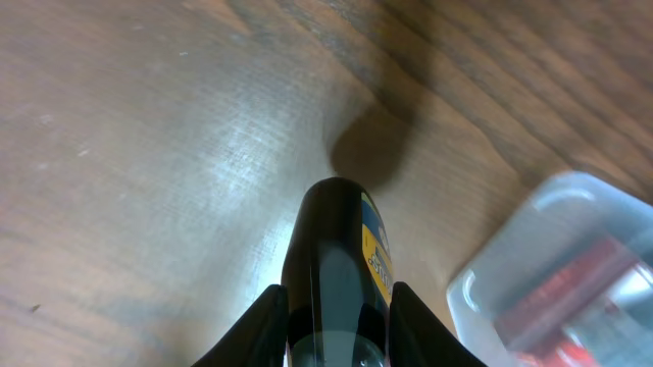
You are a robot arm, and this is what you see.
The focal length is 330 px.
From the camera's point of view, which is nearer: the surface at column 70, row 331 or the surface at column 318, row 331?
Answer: surface at column 318, row 331
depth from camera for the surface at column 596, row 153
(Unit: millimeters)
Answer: 176
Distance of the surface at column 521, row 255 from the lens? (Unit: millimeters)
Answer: 203
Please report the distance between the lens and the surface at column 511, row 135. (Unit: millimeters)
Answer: 174
